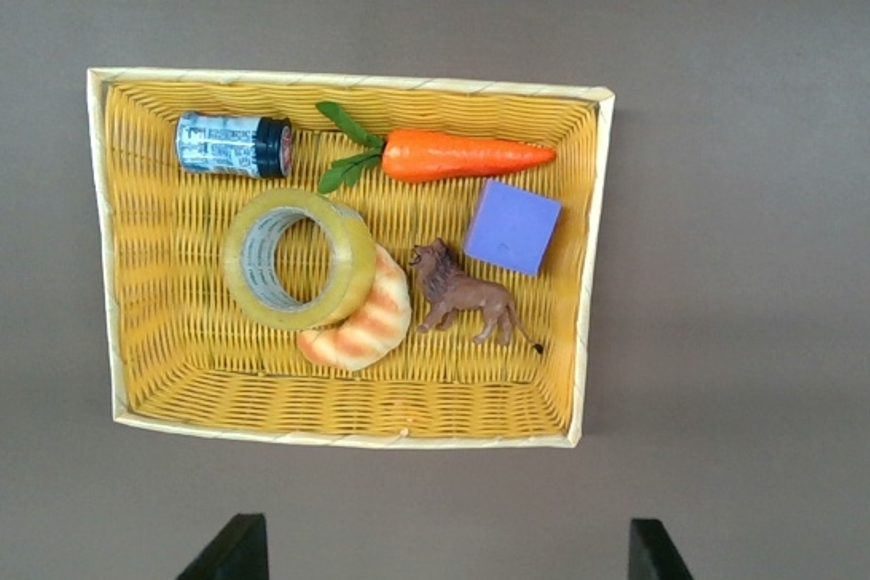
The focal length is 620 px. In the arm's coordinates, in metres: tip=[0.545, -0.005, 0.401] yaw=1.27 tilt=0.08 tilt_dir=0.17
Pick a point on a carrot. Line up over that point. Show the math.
Carrot: pixel (415, 155)
Where the gripper would land: (462, 299)
Gap right in the picture ~ -0.036 m
Gap up in the picture ~ 0.119 m
Picture right, in the arm's axes = (cos(yaw), sin(yaw)) = (cos(1.27), sin(1.27)) = (0.296, 0.955)
Picture up, in the arm's axes = (-sin(yaw), cos(yaw)) = (-0.955, 0.296)
Move = gap right * picture right + gap up * picture up = -0.036 * (0.296, 0.955) + 0.119 * (-0.955, 0.296) = (-0.124, 0.001) m
Goal = tip + move = (0.545, -0.005) + (-0.124, 0.001) = (0.421, -0.004) m
Length of the move = sqrt((-0.124)**2 + 0.001**2) = 0.124 m
Lined up already (within 0.02 m)? 0.124 >= 0.02, so no
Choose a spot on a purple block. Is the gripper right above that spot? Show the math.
Purple block: pixel (513, 222)
Where the gripper would land: (462, 299)
Gap right in the picture ~ 0.041 m
Gap up in the picture ~ 0.066 m
Picture right, in the arm's axes = (cos(yaw), sin(yaw)) = (cos(1.27), sin(1.27)) = (0.296, 0.955)
Picture up, in the arm's axes = (-sin(yaw), cos(yaw)) = (-0.955, 0.296)
Move = gap right * picture right + gap up * picture up = 0.041 * (0.296, 0.955) + 0.066 * (-0.955, 0.296) = (-0.051, 0.059) m
Goal = tip + move = (0.545, -0.005) + (-0.051, 0.059) = (0.494, 0.054) m
Length of the move = sqrt((-0.051)**2 + 0.059**2) = 0.078 m
Lined up (within 0.02 m)? 0.078 >= 0.02, so no
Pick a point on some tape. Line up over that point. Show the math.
Tape: pixel (255, 233)
Where the gripper would land: (462, 299)
Gap right in the picture ~ -0.165 m
Gap up in the picture ~ 0.059 m
Picture right, in the arm's axes = (cos(yaw), sin(yaw)) = (cos(1.27), sin(1.27)) = (0.296, 0.955)
Picture up, in the arm's axes = (-sin(yaw), cos(yaw)) = (-0.955, 0.296)
Move = gap right * picture right + gap up * picture up = -0.165 * (0.296, 0.955) + 0.059 * (-0.955, 0.296) = (-0.105, -0.140) m
Goal = tip + move = (0.545, -0.005) + (-0.105, -0.140) = (0.440, -0.145) m
Length of the move = sqrt((-0.105)**2 + (-0.140)**2) = 0.175 m
Lined up already (within 0.02 m)? 0.175 >= 0.02, so no
